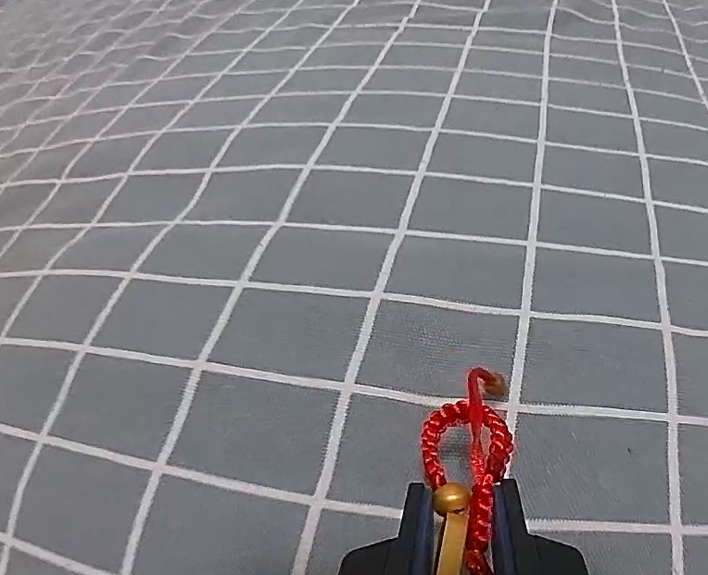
**Question:** Along the viewing direction, how far away is the spot at pixel [108, 331]? [metres]
**Answer:** 0.200 meters.

**Question:** Need depth of the spot at pixel [100, 414] from the camera. [metres]
**Answer:** 0.176 meters.

**Question:** which one closer to camera, the spot at pixel [676, 138] or the spot at pixel [648, 37]?
**Answer:** The spot at pixel [676, 138].

**Question:** The spot at pixel [241, 274] to the spot at pixel [648, 37], how far? [metres]
**Answer:** 0.337 meters.

**Question:** Check whether the distance from the camera to the spot at pixel [241, 274] is below 0.32 meters.
**Answer:** Yes.

**Question:** Is the spot at pixel [621, 446] more remote from the camera than the spot at pixel [528, 68]?
**Answer:** No.

